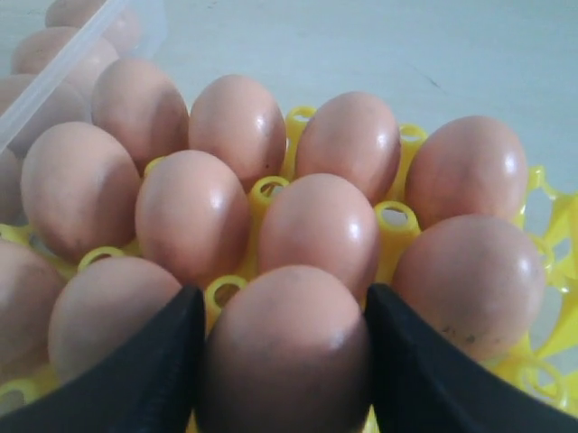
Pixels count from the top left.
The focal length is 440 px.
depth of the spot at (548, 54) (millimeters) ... 326
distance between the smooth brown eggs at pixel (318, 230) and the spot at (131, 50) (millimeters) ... 213
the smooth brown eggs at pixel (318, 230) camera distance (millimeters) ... 134
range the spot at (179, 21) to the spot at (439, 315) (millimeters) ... 312
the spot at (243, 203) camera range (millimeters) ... 161
